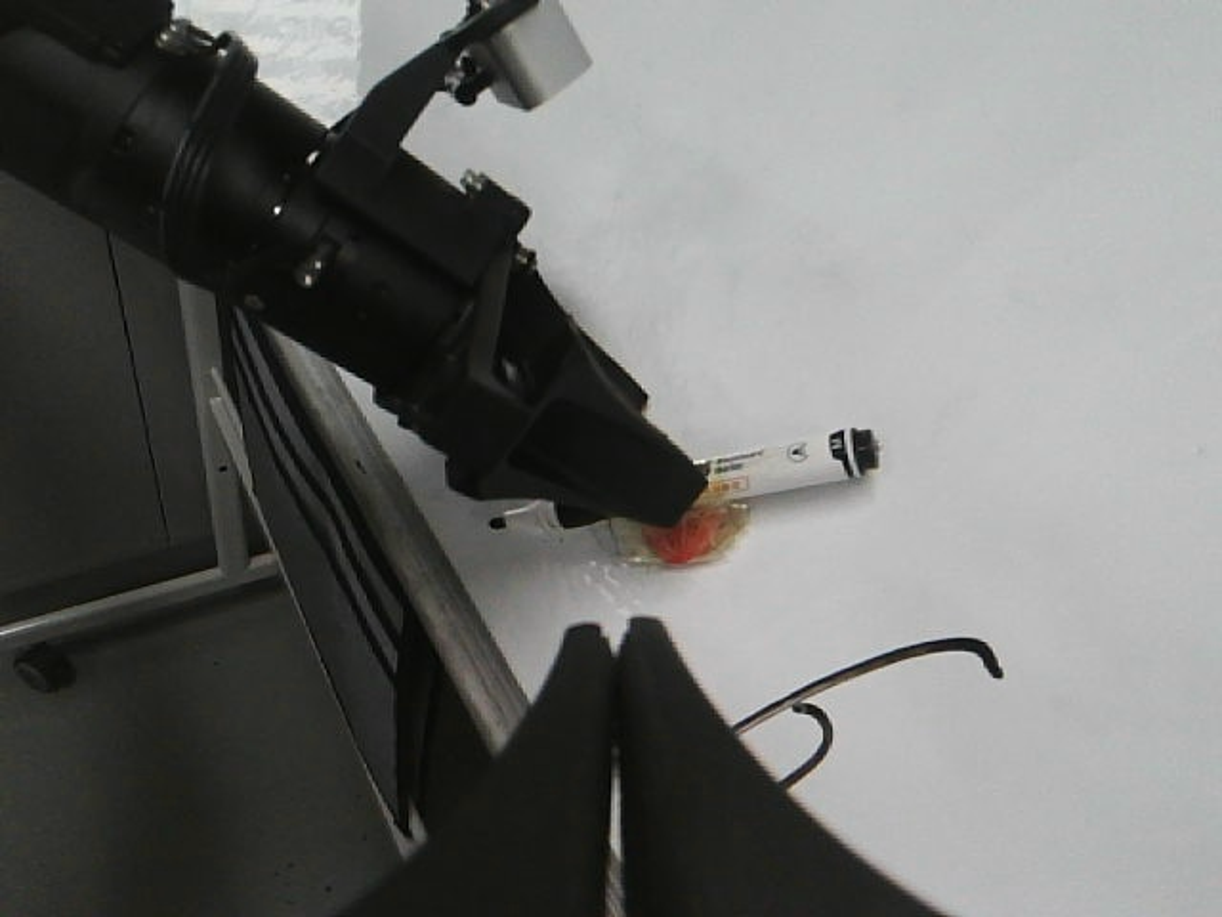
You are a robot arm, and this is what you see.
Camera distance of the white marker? Around 28.0 cm
